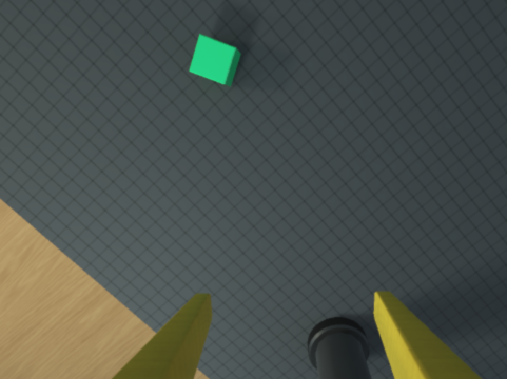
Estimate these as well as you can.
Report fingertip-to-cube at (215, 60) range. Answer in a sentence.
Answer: The gap from the gripper tips to the cube at (215, 60) is around 11.9 inches.
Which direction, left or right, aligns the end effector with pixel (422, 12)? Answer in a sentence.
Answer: The side of the gripper that pixel (422, 12) is on is the right.
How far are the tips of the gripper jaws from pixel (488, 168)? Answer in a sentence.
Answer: The distance separating pixel (488, 168) from the fingertips is 16.1 inches.
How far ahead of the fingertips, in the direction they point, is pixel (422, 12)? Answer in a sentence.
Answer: In the pointing direction, the distance still to close between the jaws and pixel (422, 12) is 12.3 inches.
